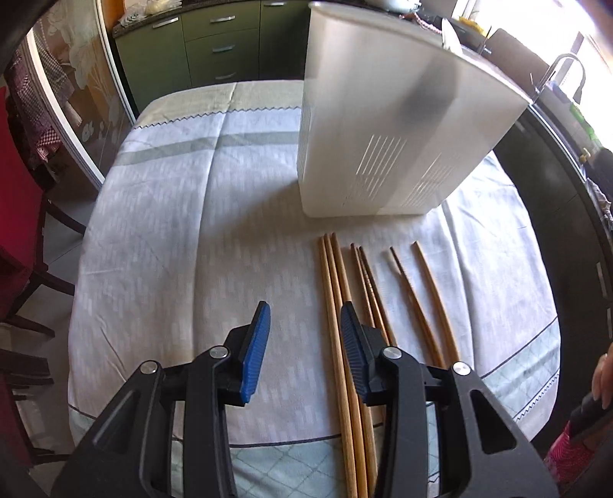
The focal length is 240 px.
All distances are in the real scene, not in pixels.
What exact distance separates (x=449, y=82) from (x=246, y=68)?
1.695 meters

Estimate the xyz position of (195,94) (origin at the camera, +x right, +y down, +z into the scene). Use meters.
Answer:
(-0.165, -0.236, 0.271)

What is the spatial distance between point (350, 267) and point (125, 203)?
0.752 ft

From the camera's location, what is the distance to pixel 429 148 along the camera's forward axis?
4.84 inches

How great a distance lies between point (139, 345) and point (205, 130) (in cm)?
23.8

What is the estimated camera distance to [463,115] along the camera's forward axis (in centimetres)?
9.4

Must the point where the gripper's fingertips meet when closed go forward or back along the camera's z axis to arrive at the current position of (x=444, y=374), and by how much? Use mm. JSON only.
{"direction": "back", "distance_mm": 63}

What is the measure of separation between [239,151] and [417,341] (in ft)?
0.808

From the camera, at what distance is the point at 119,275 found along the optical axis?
0.161 m

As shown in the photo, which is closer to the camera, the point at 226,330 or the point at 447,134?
the point at 447,134

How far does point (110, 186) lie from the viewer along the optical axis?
195 millimetres

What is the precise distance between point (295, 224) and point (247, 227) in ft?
0.130

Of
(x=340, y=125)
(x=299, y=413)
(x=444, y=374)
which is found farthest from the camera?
(x=299, y=413)

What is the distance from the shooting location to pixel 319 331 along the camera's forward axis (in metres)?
0.165

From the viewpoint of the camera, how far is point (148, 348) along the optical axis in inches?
5.63

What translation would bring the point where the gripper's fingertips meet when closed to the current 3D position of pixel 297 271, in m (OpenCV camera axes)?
(-0.005, -0.019, 0.051)

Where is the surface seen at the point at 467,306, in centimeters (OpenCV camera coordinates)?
(15.6, 5.3, 18.3)

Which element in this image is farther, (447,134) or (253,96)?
(253,96)

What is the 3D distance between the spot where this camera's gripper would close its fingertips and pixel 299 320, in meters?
0.039

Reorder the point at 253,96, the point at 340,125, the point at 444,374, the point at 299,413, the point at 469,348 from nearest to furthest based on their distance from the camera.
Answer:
the point at 444,374
the point at 340,125
the point at 299,413
the point at 469,348
the point at 253,96

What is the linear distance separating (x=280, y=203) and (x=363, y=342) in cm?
14.7

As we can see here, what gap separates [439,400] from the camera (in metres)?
0.061

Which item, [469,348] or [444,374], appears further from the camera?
[469,348]

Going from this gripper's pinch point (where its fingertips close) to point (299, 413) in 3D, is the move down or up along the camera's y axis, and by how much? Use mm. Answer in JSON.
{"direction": "down", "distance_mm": 81}

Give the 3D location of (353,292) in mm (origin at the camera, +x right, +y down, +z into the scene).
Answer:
(38, 32, 178)

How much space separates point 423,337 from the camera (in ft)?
0.552

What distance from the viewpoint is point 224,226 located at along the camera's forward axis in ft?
0.623
